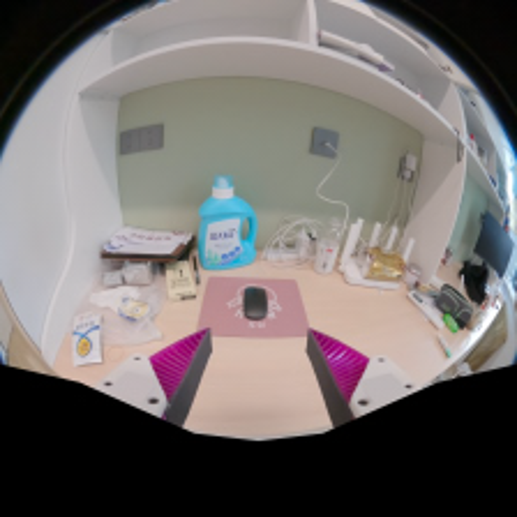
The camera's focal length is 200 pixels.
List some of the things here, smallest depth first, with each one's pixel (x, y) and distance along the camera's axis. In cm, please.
1. clear plastic bag: [116, 328]; 36.3 cm
2. pink mouse pad: [222, 312]; 47.0 cm
3. black computer mouse: [255, 303]; 48.9 cm
4. beige small box: [178, 275]; 52.5 cm
5. gold pouch: [381, 266]; 56.6 cm
6. blue detergent bottle: [222, 245]; 57.1 cm
7. white paper stack: [130, 238]; 57.7 cm
8. white wireless router: [349, 268]; 62.4 cm

